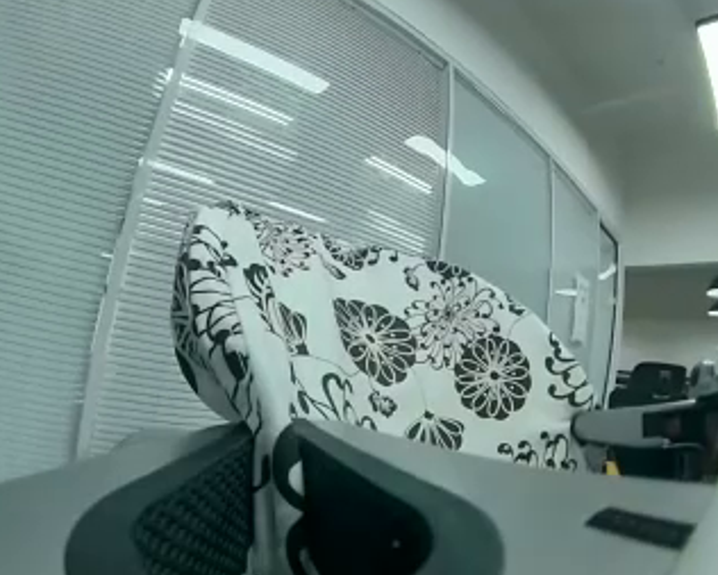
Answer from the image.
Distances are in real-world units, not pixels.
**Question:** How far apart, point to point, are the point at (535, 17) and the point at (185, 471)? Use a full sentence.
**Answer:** A string stretched from the point at (535, 17) to the point at (185, 471) would measure 82.6 cm.

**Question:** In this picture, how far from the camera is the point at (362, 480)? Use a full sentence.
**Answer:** The z-distance from the camera to the point at (362, 480) is 7.4 cm.

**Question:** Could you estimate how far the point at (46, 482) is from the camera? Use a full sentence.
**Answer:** Along the camera's viewing axis, the point at (46, 482) is 5.2 cm out.

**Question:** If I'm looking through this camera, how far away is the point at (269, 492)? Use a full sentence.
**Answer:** The estimated depth of the point at (269, 492) from the camera is 9.3 cm.

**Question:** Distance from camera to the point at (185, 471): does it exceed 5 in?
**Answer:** Nope.

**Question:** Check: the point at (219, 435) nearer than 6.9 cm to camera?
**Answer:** Nope.

